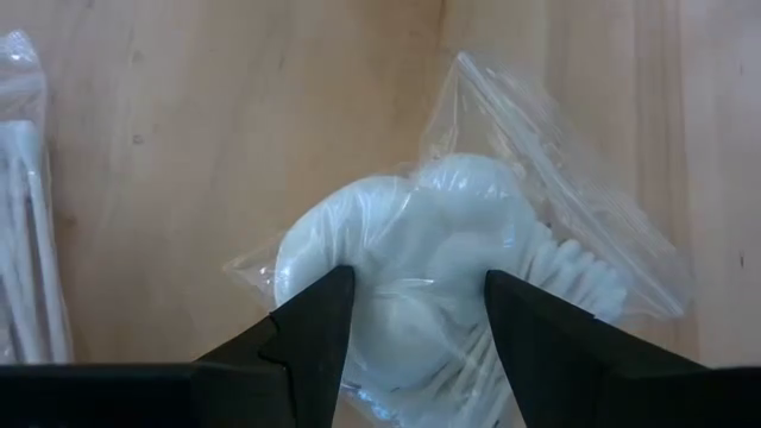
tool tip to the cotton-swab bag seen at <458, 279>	1.2 cm
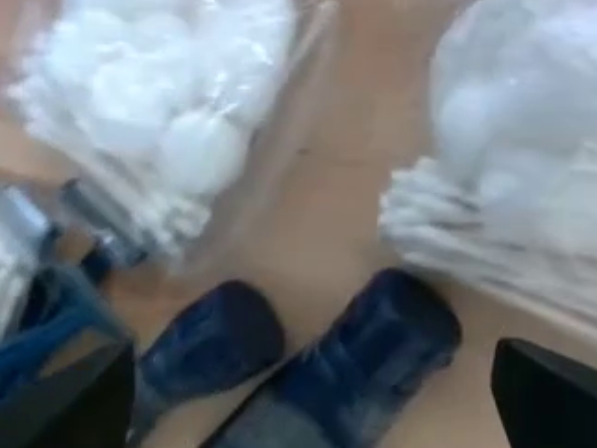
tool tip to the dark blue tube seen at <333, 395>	6.0 cm
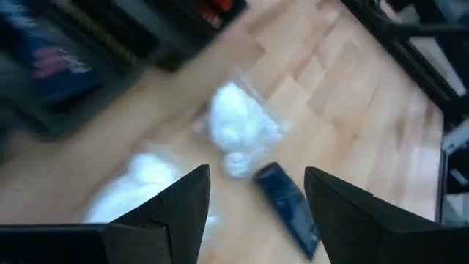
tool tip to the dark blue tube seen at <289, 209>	13.8 cm
